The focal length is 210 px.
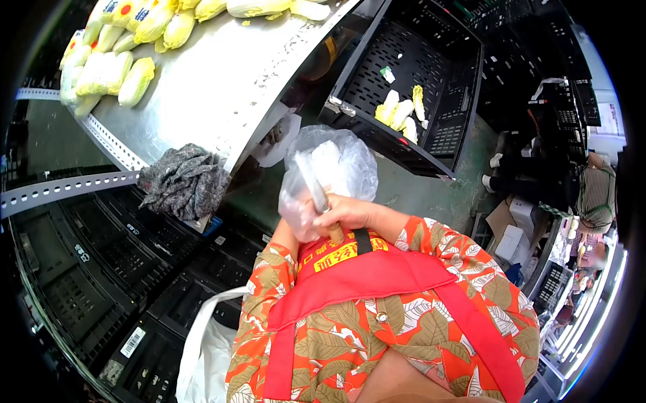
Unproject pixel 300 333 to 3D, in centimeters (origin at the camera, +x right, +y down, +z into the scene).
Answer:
(-1.6, 15.3, 19.8)

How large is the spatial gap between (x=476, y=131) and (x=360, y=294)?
5.003 ft

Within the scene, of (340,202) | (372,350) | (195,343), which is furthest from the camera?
(340,202)

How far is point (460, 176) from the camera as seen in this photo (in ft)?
3.966

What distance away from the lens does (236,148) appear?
0.388 m

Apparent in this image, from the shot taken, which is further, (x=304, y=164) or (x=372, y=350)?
(x=304, y=164)

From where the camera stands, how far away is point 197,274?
1.583ft

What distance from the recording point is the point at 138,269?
35.6 centimetres

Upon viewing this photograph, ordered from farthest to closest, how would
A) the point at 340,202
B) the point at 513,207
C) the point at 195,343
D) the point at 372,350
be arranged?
the point at 513,207 → the point at 340,202 → the point at 195,343 → the point at 372,350

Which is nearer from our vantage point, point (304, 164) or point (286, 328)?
point (286, 328)

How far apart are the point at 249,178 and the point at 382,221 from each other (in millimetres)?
599

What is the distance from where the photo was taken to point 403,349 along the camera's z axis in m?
0.138

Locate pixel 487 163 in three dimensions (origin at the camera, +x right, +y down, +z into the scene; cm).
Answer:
(131.2, -26.8, 115.5)

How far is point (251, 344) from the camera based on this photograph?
7.96 inches

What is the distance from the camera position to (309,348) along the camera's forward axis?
6.63 inches

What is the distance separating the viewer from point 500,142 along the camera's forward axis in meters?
1.051

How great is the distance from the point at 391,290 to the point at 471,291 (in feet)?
0.339

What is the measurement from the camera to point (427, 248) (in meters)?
0.310

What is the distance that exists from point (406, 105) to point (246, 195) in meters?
0.888

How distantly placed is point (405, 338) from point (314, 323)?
0.325 feet

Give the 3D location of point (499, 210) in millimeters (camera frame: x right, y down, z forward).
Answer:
(1273, 87, 1003)

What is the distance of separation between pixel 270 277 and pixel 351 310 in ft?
0.605

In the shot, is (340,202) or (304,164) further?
(340,202)
